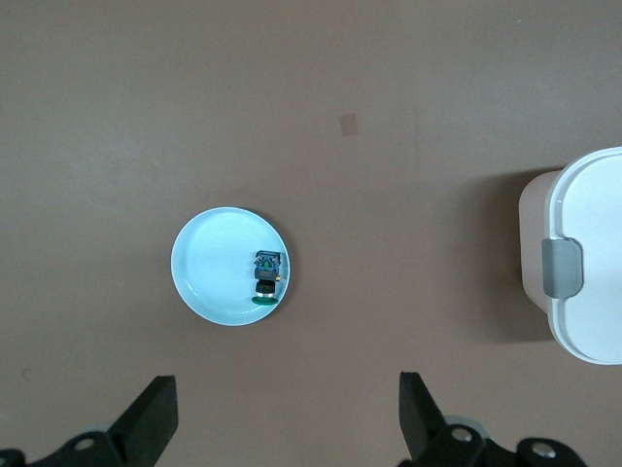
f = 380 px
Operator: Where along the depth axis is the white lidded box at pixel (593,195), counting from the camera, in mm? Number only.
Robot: 384
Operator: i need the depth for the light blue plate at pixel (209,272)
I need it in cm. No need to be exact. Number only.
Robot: 59
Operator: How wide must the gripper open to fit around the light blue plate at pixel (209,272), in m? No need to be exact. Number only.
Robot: 0.19
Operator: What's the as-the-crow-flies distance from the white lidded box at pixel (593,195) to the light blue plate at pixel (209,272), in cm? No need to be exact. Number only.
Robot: 51
